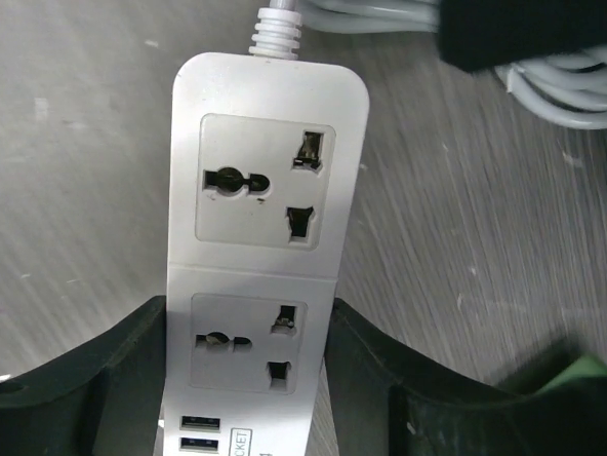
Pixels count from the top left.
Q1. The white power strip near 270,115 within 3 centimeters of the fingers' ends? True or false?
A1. False.

